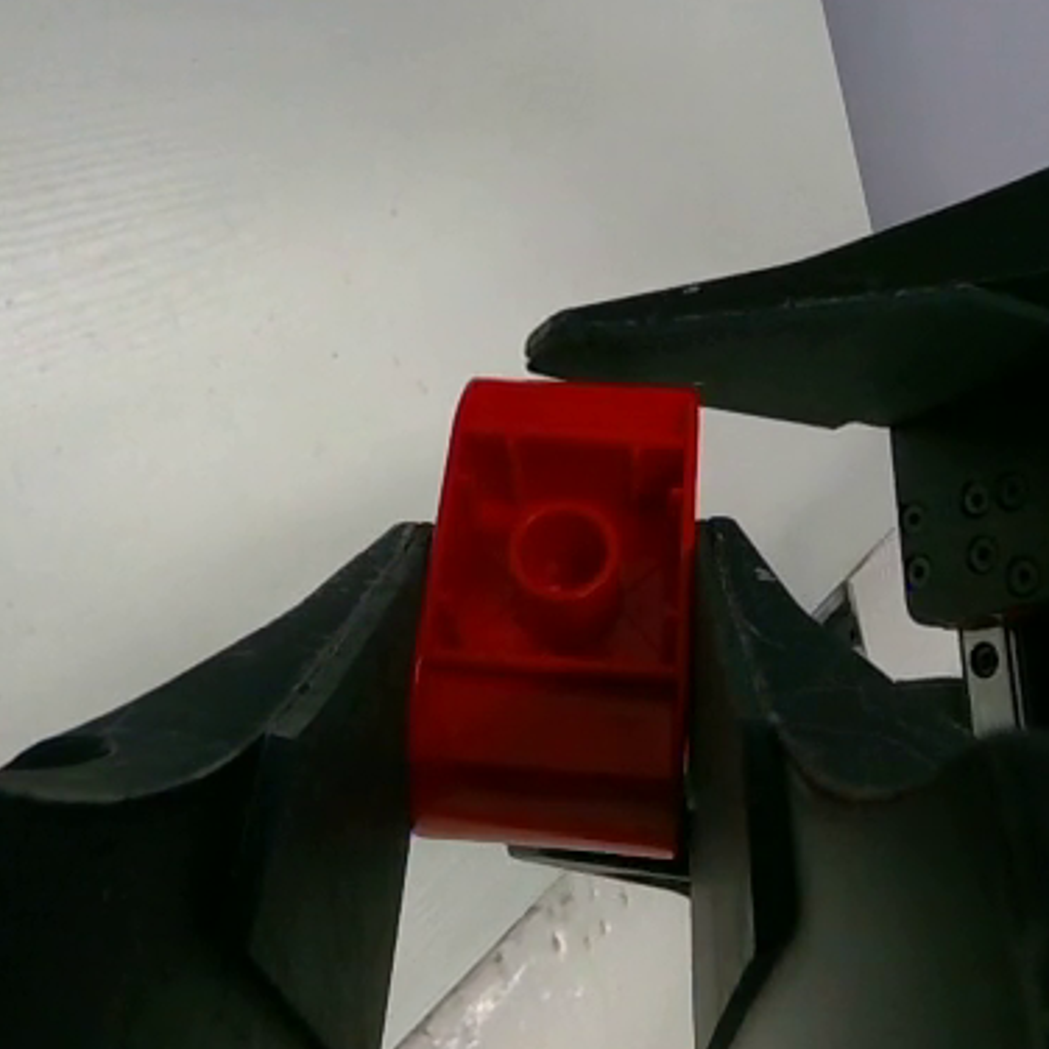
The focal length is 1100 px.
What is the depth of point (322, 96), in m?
0.394
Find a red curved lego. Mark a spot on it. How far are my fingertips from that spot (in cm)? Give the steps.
Where the fingertips would meet: at (542, 546), depth ≈ 14.9 cm
Red curved lego: at (553, 659), depth ≈ 12.1 cm
Ahead = object depth - fingertip depth = 12.1 - 14.9 = -2.8 cm
Right of the fingertips ≈ 0.2 cm
Down from the fingertips ≈ 1.0 cm
Straight-line distance = sqrt(ahead^2 + right^2 + down^2) = sqrt((-2.8)^2 + 0.2^2 + 1.0^2) = 3.0 cm
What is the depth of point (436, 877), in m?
0.416
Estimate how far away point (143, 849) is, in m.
0.054
